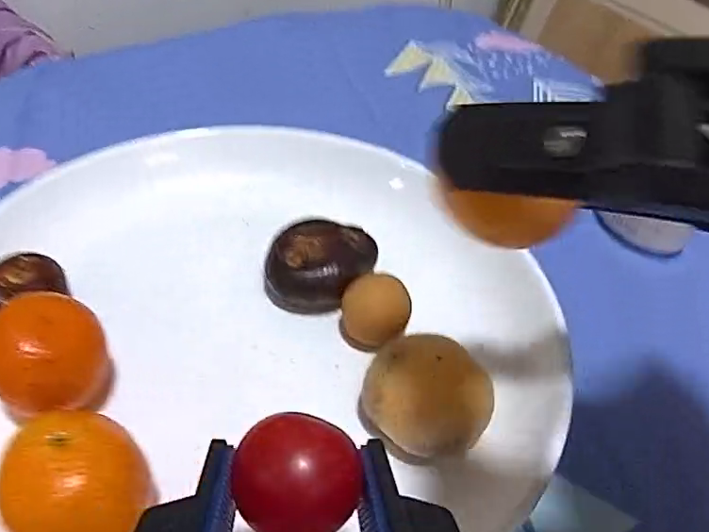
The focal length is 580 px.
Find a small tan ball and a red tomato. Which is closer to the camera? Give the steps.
Small tan ball: at (376, 308), depth ≈ 21.4 cm
Red tomato: at (297, 490), depth ≈ 10.8 cm
Depths: 10.8 < 21.4
Closer to the camera: red tomato
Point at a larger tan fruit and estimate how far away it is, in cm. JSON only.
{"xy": [427, 395], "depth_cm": 17.8}
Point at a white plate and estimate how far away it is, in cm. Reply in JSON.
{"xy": [152, 204], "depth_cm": 28.0}
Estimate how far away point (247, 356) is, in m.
0.226
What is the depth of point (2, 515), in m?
0.136
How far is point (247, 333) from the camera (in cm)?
23.5
